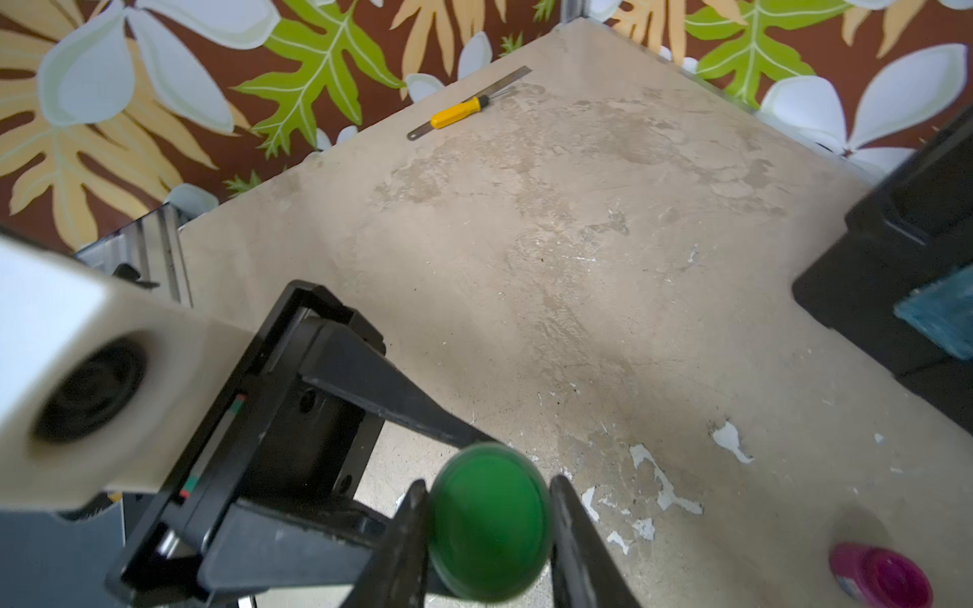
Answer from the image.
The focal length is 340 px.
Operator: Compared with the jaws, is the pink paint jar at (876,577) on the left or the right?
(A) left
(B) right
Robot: B
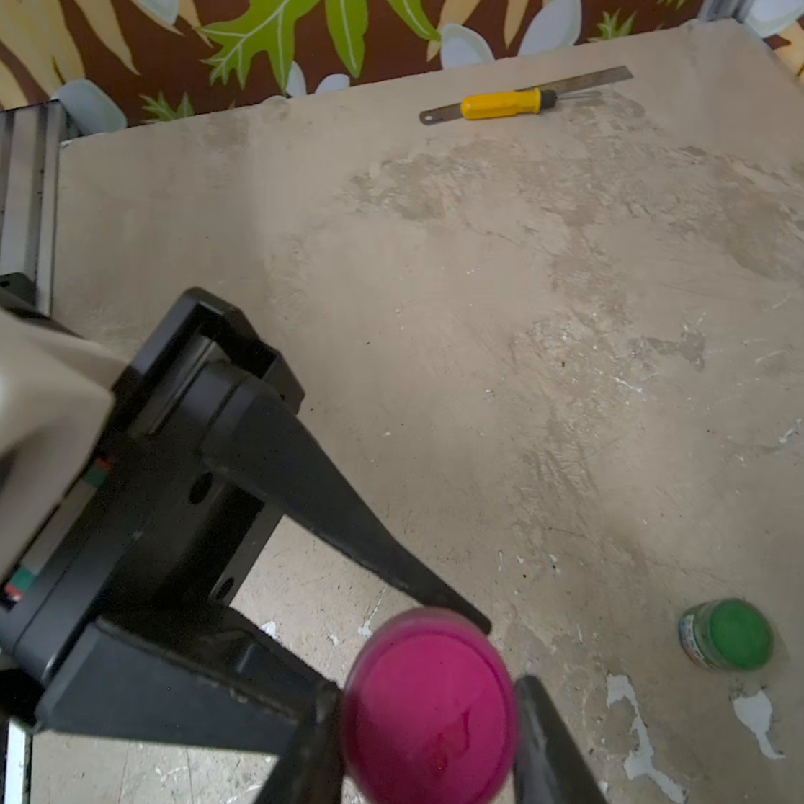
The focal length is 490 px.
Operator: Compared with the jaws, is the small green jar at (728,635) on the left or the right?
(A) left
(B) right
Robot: B
